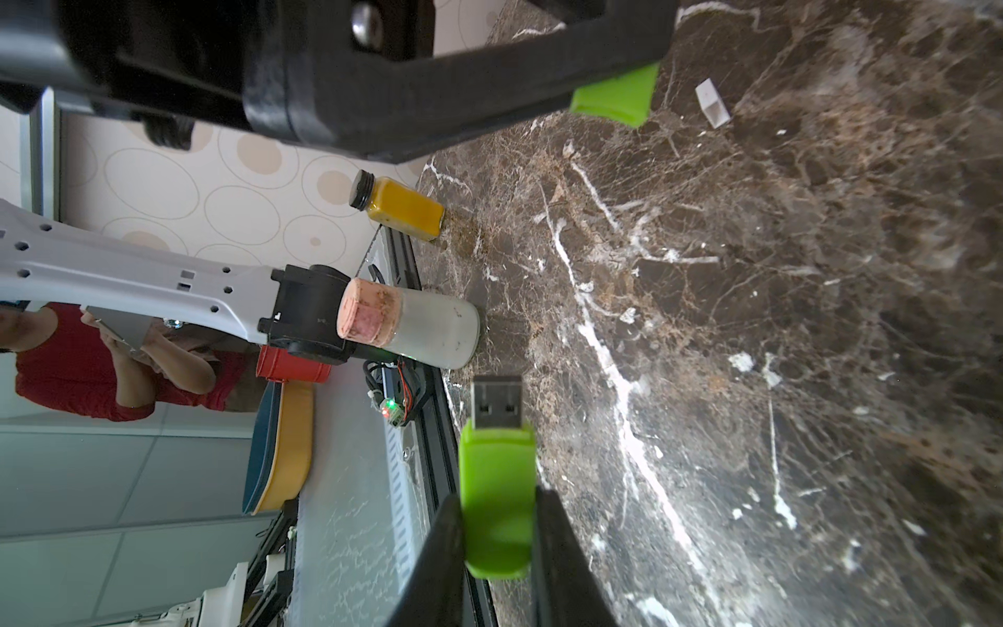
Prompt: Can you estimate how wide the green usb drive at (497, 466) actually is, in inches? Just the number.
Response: 0.7

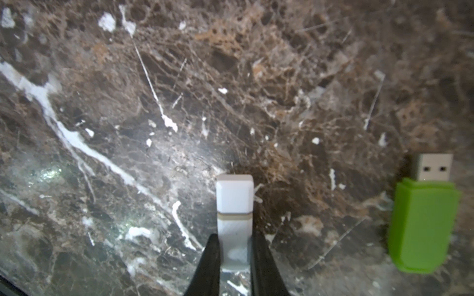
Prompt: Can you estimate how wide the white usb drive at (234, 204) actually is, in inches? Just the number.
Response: 0.7

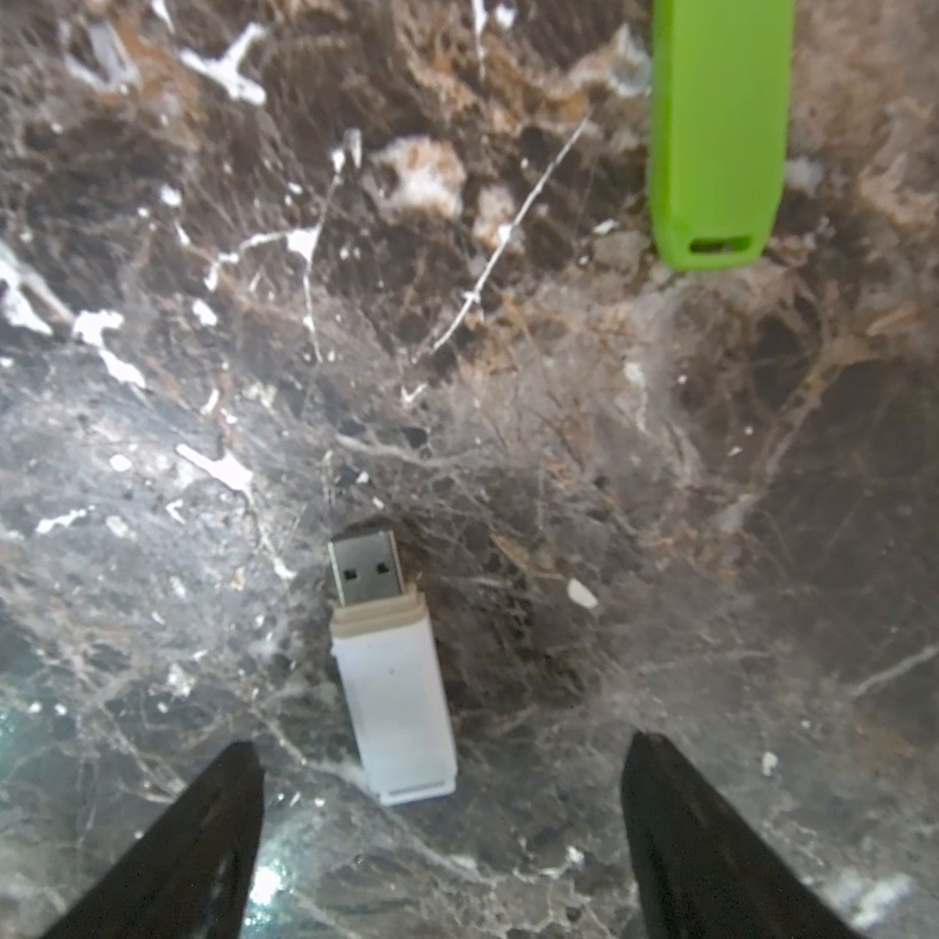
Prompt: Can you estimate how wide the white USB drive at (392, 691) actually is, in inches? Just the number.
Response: 0.7

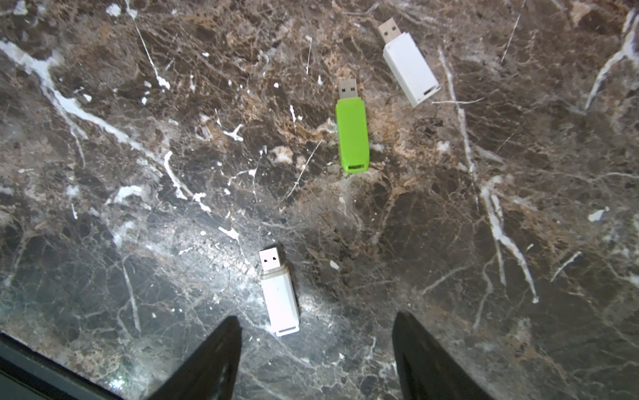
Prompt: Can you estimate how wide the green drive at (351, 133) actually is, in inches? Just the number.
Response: 0.7

